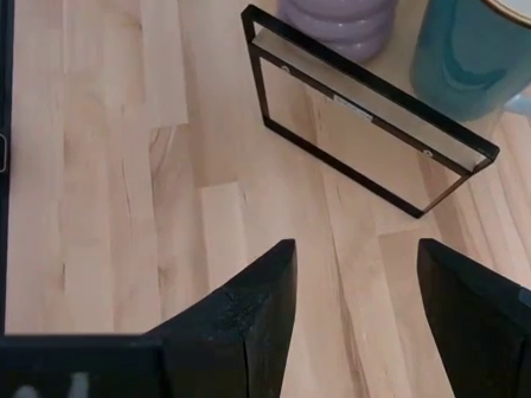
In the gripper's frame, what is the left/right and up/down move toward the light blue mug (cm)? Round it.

Right by 8 cm, then up by 7 cm.

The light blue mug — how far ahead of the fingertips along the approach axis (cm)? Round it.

About 10 cm.

